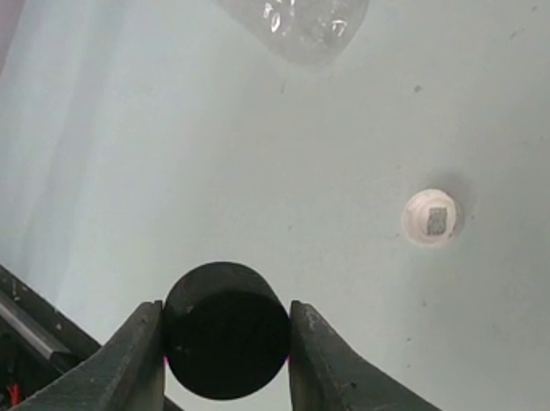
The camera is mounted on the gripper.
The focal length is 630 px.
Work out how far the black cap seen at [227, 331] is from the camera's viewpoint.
Looks like 5.1 in.
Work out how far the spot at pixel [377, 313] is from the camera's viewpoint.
Looks like 13.9 in.
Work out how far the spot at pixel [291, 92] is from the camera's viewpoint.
Looks like 17.2 in.
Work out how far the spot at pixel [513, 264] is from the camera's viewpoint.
Looks like 12.3 in.
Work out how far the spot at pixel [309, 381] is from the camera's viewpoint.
Looks like 3.6 in.
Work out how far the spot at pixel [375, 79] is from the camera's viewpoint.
Looks like 15.5 in.
